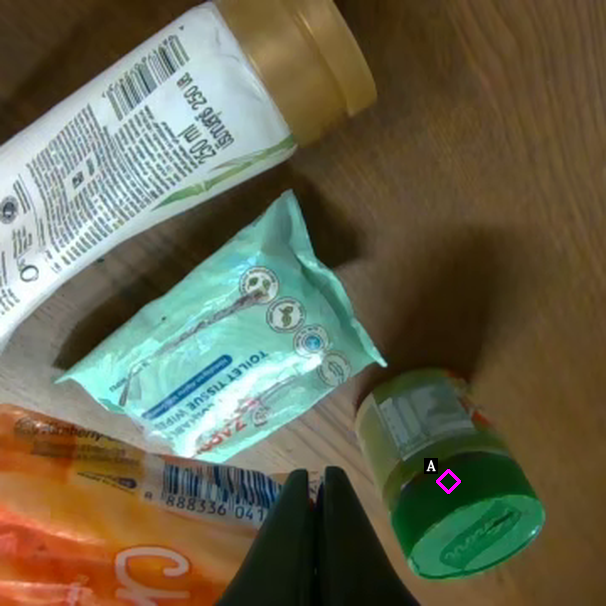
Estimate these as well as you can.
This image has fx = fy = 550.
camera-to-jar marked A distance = 23.5 centimeters
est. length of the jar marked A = 10.2 centimeters
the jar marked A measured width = 6.1 centimeters
